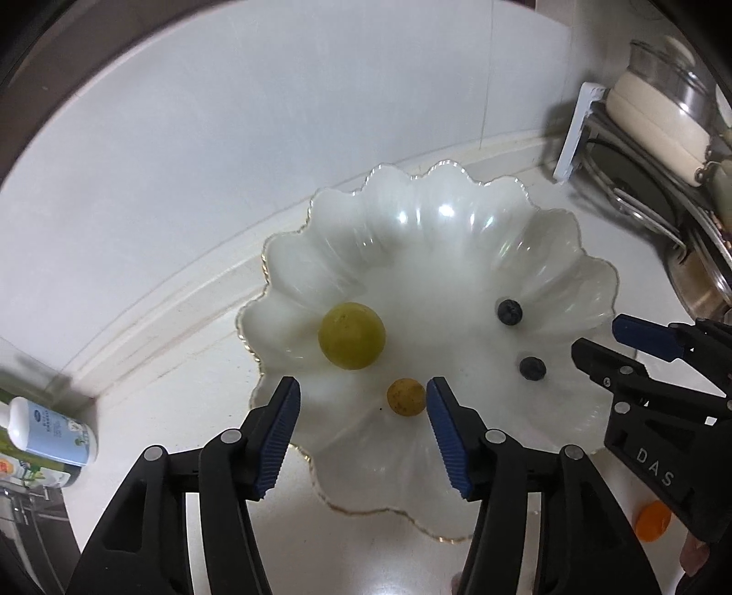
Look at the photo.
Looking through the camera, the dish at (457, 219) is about 0.240 m away.
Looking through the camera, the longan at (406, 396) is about 0.178 m away.
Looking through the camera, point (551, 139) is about 0.301 m away.
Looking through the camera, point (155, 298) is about 0.213 m away.
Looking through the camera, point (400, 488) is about 0.135 m away.
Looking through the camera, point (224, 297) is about 0.249 m away.
